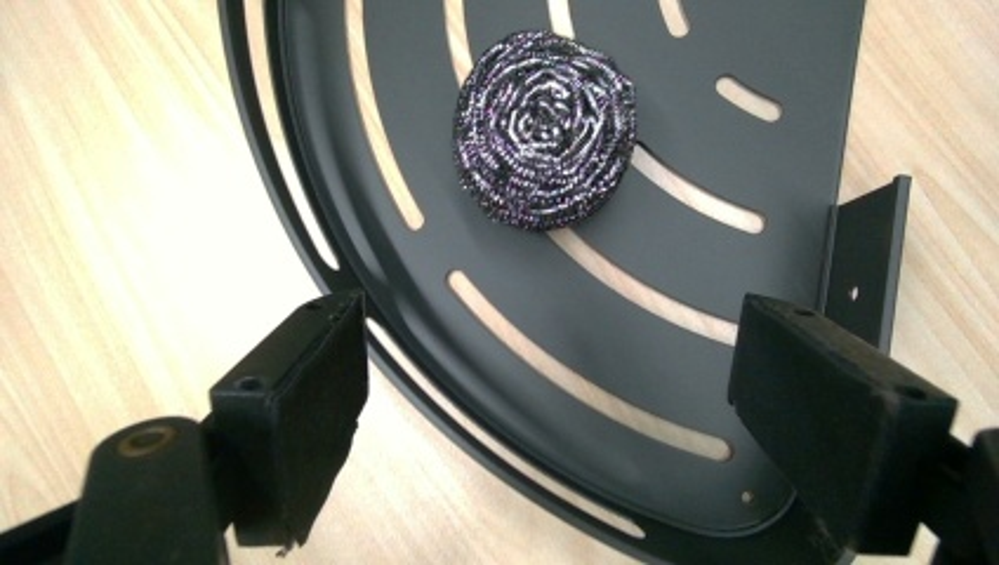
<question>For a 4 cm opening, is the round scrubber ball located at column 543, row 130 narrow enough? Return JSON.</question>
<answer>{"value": false}</answer>
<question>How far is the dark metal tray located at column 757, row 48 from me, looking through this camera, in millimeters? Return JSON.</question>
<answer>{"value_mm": 185}</answer>
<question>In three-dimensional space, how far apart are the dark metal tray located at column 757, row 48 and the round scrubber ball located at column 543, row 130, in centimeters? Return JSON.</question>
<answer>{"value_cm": 10}</answer>
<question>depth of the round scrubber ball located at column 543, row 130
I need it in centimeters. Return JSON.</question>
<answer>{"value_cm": 15}</answer>
